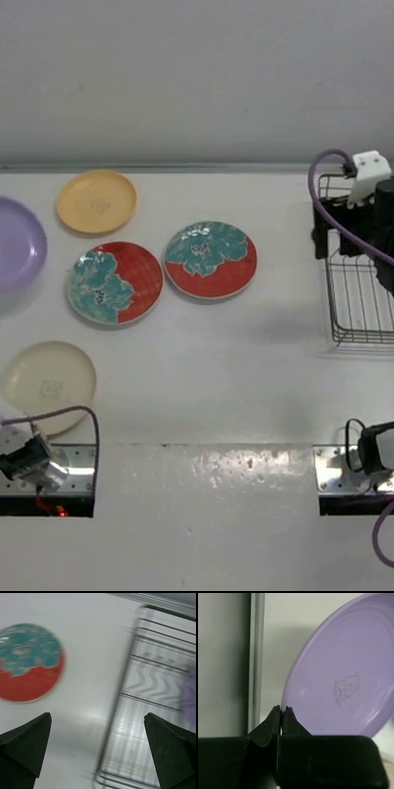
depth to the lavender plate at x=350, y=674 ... 6.7 inches.
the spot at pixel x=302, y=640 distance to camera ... 12.1 inches.
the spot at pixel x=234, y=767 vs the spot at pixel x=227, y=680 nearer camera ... The spot at pixel x=234, y=767.
